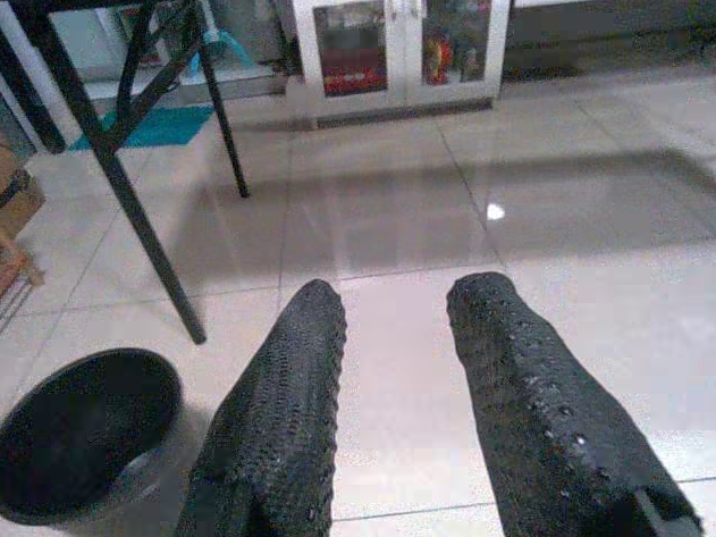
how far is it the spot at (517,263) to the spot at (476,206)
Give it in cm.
Best guess: 25.1 cm.
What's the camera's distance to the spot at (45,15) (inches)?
I'd estimate 25.1 in.
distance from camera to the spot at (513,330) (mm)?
Roughly 69 mm.
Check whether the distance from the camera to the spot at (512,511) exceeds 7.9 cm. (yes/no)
no
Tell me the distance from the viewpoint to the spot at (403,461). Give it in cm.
Roughly 81.6 cm from the viewpoint.
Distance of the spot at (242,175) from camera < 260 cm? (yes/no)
yes
